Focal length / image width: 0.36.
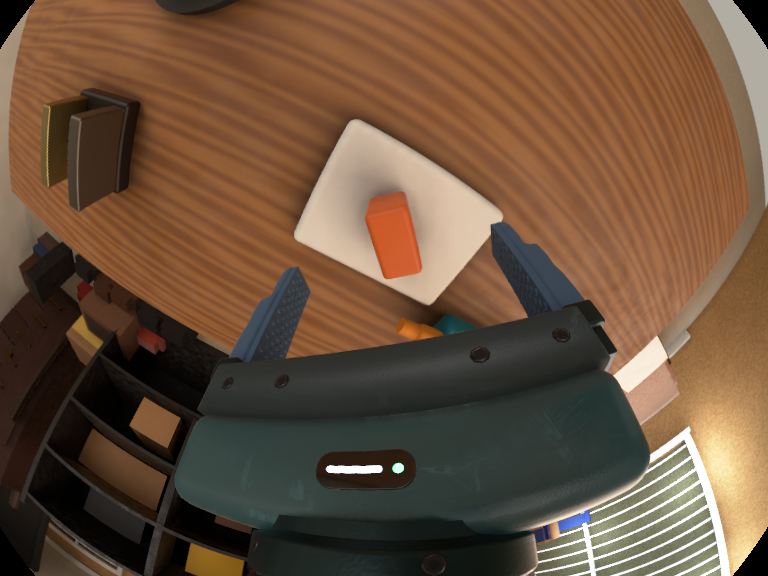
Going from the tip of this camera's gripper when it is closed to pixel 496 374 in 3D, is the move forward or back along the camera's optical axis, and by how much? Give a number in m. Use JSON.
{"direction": "back", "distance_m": 0.100}

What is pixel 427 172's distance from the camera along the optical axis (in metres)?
0.180

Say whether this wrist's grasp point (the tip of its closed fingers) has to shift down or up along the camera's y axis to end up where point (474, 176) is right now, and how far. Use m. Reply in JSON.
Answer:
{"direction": "up", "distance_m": 0.072}

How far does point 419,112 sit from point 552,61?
12.3 centimetres

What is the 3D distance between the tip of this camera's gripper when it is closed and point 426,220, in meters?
0.067

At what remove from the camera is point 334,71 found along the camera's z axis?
15.1cm

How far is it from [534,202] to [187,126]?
0.314m

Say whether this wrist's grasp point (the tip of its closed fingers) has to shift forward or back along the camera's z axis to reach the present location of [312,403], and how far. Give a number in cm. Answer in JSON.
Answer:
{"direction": "back", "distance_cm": 9.4}

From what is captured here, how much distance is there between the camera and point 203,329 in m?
0.310

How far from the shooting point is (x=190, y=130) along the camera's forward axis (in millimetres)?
169

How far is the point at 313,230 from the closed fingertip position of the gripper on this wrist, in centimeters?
8.9

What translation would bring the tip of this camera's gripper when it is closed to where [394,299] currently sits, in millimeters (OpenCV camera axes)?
(5, 28, 118)

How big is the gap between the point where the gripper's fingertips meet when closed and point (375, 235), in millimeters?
25

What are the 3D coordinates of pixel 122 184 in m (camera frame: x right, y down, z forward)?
(-0.275, -0.109, 0.177)

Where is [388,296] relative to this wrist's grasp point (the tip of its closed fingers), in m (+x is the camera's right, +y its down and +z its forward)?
(-0.001, 0.025, 0.116)

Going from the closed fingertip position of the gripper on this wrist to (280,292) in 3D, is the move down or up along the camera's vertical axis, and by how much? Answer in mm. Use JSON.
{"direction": "down", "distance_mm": 18}

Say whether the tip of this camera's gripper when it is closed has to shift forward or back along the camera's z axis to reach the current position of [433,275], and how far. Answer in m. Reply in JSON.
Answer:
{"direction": "forward", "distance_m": 0.079}

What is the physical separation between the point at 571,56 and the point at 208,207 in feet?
1.137

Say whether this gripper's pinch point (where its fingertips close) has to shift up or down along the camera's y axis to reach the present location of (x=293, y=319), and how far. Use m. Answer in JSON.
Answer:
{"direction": "down", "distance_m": 0.033}

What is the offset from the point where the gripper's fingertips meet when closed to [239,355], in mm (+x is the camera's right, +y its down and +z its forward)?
(-65, 44, -53)
